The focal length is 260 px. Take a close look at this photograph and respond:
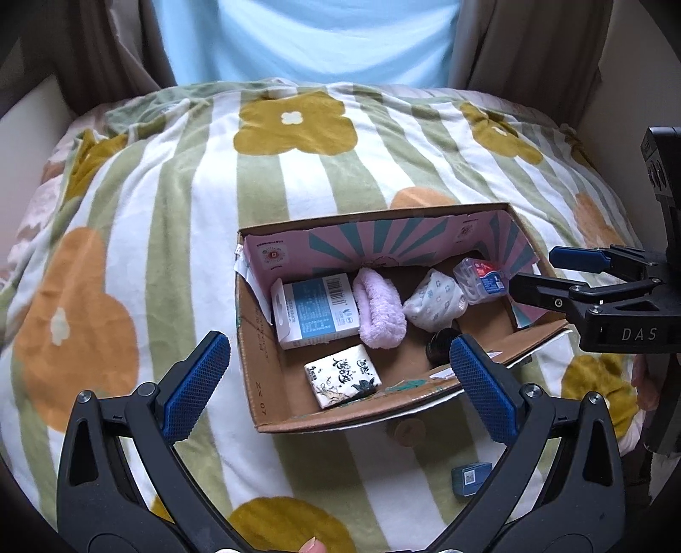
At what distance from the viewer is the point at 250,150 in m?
0.416

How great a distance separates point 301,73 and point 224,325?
901mm

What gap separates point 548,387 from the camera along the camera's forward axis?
241 mm

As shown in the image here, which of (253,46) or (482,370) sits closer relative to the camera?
(482,370)

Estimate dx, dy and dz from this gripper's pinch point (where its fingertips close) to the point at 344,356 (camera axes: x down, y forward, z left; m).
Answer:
(0.056, 0.108, -0.004)

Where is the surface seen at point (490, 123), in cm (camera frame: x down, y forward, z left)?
(-39.3, 58.5, -42.6)

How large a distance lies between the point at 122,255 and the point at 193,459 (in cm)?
25.7

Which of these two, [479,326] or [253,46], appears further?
[253,46]

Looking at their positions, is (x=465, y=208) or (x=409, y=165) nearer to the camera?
(x=465, y=208)

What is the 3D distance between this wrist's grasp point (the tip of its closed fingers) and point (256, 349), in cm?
9.5

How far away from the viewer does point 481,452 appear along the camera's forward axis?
0.213 meters

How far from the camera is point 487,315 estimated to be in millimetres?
291

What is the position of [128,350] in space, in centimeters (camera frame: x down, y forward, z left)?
(10.6, 22.0, 25.0)

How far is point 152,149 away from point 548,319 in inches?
25.09

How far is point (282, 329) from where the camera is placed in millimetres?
243

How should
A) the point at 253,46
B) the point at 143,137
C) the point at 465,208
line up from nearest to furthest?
the point at 465,208
the point at 143,137
the point at 253,46

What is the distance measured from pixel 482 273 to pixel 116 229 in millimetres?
471

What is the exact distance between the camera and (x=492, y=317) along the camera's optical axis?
0.952 feet

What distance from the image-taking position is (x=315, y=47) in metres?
0.686

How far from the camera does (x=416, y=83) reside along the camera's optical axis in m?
0.851

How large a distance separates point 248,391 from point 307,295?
13.0cm

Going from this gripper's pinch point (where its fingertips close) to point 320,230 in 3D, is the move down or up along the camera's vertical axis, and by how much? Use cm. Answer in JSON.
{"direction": "up", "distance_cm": 6.3}

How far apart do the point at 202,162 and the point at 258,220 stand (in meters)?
0.169

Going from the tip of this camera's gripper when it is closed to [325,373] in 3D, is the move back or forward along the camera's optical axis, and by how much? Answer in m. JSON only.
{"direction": "forward", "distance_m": 0.096}

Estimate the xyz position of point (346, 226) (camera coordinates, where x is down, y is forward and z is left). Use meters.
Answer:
(-0.032, 0.245, -0.005)

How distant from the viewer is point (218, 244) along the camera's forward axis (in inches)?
11.73

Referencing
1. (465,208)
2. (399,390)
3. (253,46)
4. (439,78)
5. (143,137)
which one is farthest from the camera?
(439,78)
